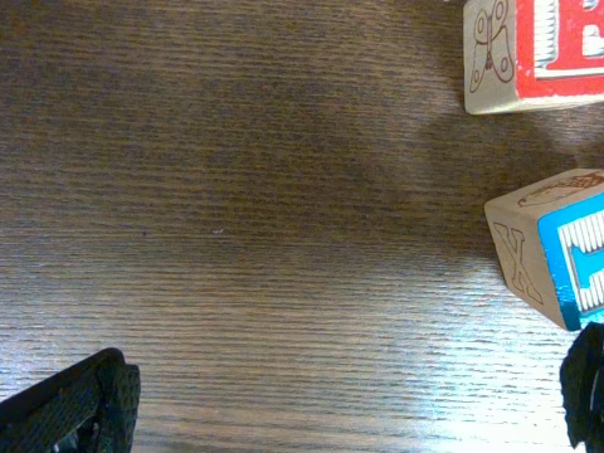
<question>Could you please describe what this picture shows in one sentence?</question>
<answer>Two wooden toy blocks, one with a red face and one with a blue face, sit at the right side of a dark wood-grain surface, with black gripper fingertips at the lower corners.</answer>
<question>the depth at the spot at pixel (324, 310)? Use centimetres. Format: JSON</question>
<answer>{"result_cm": 12.4}</answer>
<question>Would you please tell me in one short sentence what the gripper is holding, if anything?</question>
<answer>The gripper does not appear to be holding anything.</answer>
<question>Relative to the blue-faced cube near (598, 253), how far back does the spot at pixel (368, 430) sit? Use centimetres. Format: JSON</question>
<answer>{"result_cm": 4.4}</answer>
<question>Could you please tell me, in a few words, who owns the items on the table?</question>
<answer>I can't tell from the photo.</answer>
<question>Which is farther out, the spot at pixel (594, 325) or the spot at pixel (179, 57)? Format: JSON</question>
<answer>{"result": "spot at pixel (179, 57)"}</answer>
